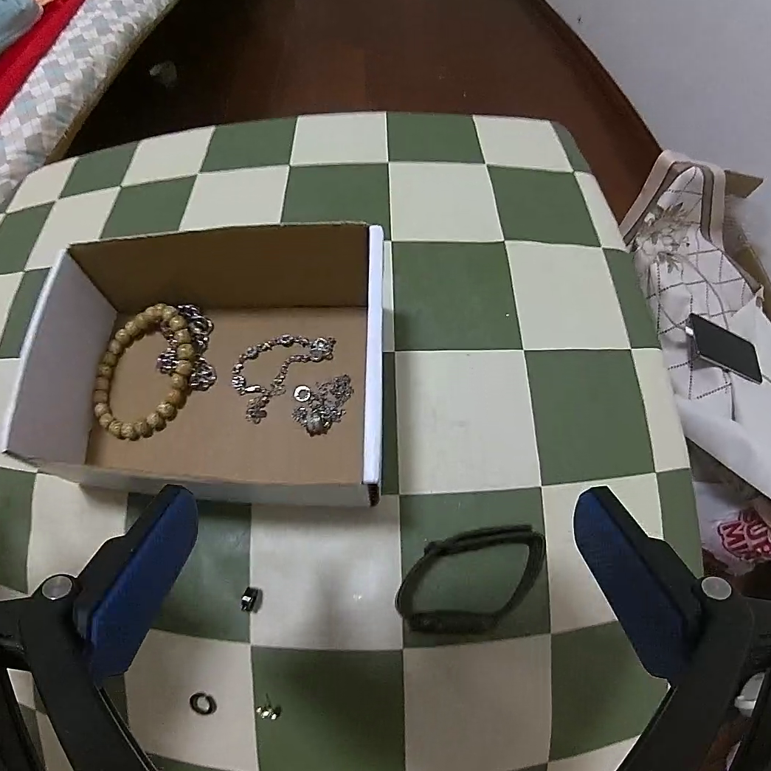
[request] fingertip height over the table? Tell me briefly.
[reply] The drop is 100 mm.
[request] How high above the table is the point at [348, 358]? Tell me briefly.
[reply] Its height is 0 mm.
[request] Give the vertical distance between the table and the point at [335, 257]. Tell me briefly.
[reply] It's 47 mm up.
